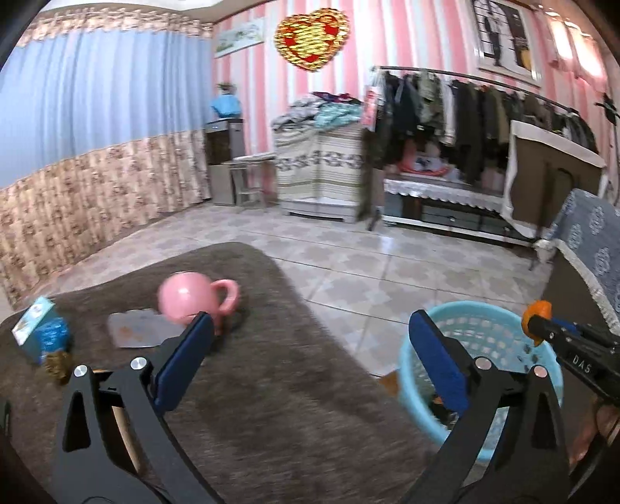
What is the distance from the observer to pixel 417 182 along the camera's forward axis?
176.6cm

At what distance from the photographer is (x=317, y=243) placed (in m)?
1.701

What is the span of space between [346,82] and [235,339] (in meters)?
2.425

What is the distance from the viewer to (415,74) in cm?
137.3

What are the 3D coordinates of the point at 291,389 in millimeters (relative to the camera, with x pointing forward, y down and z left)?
(205, 139, 19)

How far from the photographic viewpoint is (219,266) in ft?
1.290

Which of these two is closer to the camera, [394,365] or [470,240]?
[394,365]

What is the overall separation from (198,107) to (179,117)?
1.022 feet

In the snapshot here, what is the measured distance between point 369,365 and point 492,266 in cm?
120.0

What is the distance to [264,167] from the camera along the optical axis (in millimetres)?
2471

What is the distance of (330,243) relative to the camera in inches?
66.75

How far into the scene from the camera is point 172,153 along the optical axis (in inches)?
89.05

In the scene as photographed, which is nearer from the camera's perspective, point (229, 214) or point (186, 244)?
point (186, 244)

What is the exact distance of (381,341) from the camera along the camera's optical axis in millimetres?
875

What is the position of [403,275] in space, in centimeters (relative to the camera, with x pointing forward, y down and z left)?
(129.1, 16.1, -53.2)

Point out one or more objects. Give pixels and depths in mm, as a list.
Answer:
- pink cup [190, 298]: 246 mm
- brown tabletop [271, 407]: 185 mm

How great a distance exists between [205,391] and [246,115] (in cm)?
294.4

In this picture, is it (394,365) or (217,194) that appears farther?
(217,194)
